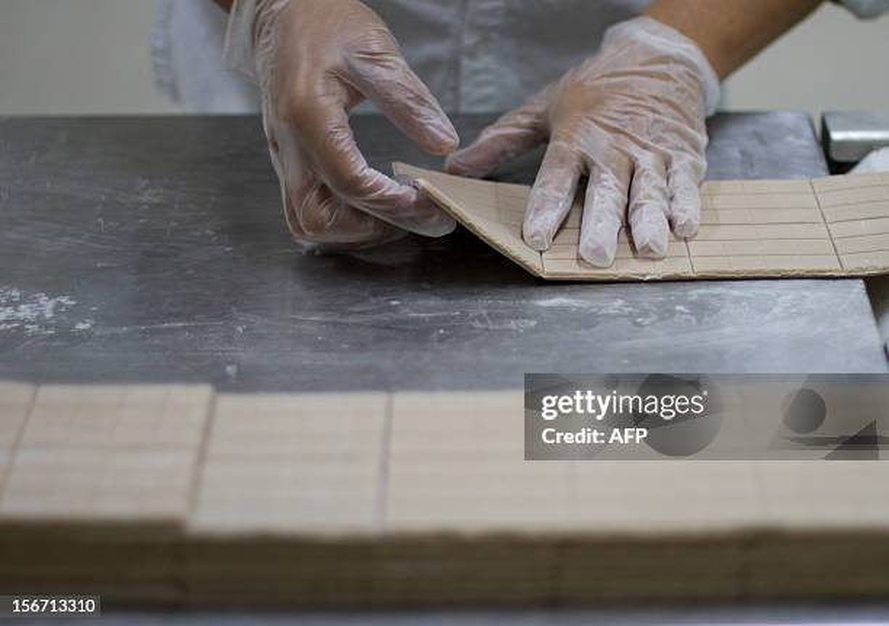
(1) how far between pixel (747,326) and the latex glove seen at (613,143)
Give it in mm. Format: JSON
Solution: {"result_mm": 179}
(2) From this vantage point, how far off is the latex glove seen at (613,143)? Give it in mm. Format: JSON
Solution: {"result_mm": 1067}
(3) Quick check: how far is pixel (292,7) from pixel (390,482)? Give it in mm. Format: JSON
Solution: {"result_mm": 361}
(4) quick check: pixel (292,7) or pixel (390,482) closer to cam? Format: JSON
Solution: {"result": "pixel (390,482)"}
